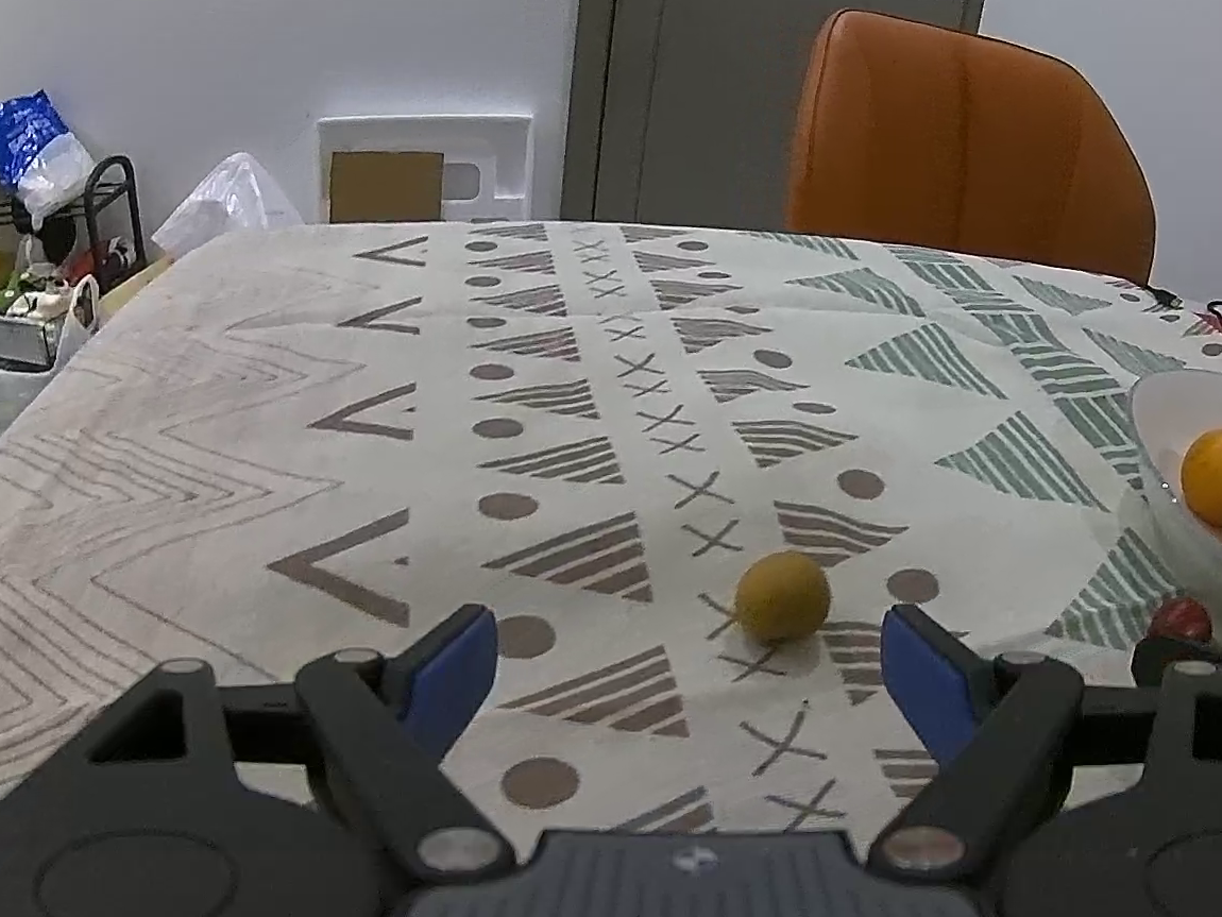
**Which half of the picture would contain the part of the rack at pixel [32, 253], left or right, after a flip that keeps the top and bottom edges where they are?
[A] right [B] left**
A

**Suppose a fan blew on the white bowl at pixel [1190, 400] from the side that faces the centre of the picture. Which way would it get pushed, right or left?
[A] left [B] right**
B

